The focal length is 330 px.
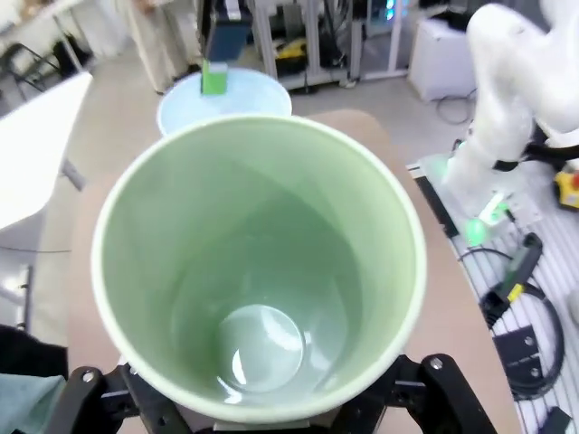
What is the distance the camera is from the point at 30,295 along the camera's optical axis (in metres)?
1.41

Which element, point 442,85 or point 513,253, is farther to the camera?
point 442,85

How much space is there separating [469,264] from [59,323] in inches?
67.49

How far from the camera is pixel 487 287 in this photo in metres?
0.54

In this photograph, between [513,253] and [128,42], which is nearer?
[513,253]

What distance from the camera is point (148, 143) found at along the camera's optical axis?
1.96m

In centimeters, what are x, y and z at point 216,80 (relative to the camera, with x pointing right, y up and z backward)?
(-6.1, 13.3, -28.1)

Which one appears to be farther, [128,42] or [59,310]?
[128,42]

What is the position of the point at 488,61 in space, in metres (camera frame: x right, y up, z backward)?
(0.323, 0.256, -0.400)

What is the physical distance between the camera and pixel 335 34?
1.78 metres

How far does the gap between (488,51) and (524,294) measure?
45.5cm

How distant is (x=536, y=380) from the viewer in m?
0.41

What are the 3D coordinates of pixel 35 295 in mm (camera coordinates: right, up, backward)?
(-1351, -390, -1408)

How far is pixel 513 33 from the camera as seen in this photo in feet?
1.10

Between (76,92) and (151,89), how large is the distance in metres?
1.68

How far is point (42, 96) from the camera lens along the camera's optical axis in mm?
865

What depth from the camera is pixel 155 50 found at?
1874 mm

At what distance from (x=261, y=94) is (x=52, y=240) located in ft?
6.12

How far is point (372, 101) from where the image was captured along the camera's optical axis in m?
1.97

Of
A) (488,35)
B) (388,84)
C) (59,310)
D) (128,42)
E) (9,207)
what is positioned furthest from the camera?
(128,42)

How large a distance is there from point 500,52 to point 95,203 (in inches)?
28.83

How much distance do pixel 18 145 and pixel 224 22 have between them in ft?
3.03

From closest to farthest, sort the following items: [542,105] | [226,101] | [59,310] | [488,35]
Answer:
[226,101]
[542,105]
[488,35]
[59,310]
